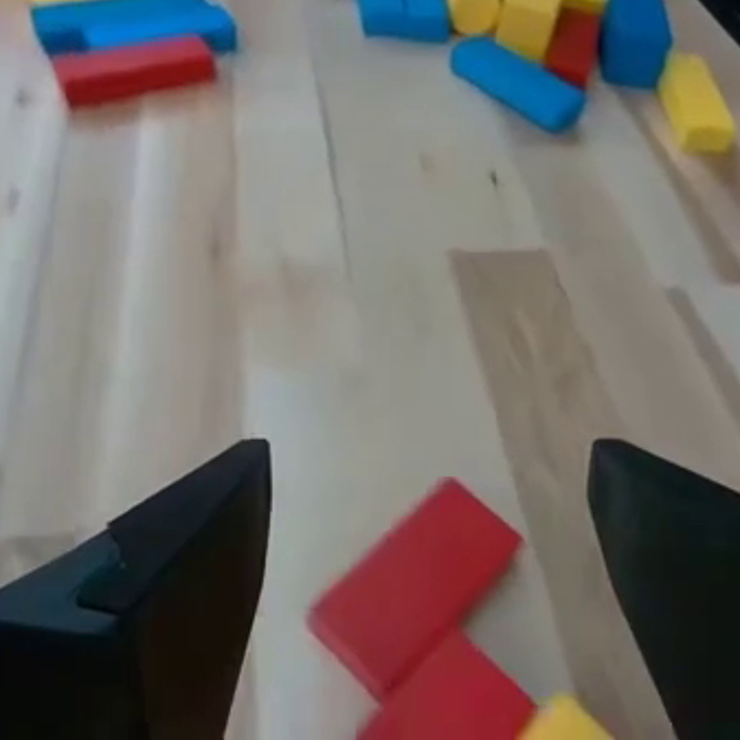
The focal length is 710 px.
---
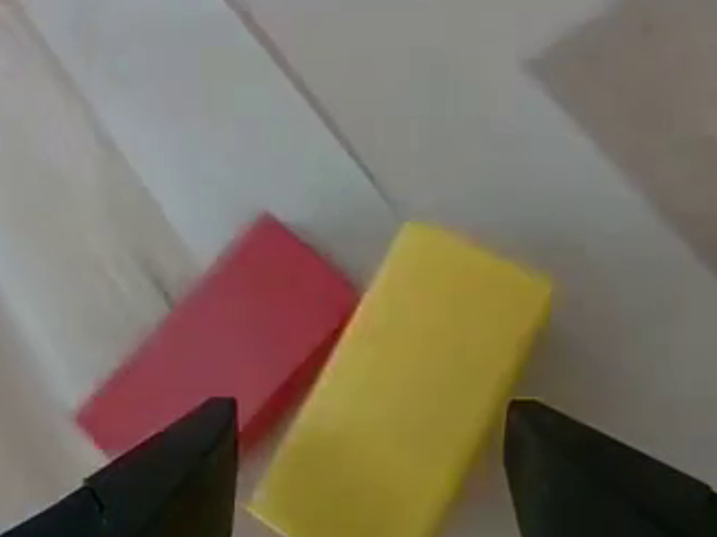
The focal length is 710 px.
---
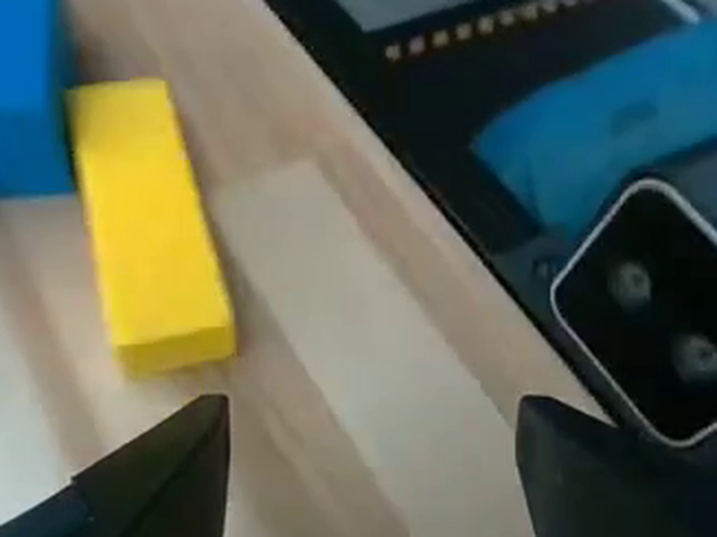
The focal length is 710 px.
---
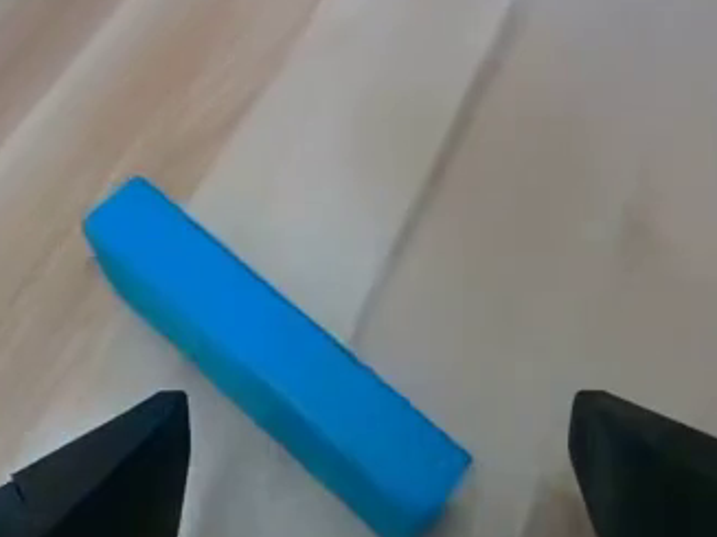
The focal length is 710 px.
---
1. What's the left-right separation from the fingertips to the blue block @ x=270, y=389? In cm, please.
left 1.6
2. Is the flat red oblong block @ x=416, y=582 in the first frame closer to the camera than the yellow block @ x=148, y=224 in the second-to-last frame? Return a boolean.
False
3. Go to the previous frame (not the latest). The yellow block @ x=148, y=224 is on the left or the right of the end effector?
left
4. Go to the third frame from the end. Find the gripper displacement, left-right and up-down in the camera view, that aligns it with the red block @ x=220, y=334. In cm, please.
left 2.9; up 0.1
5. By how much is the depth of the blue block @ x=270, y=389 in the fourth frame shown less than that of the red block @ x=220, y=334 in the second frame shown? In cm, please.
3.4
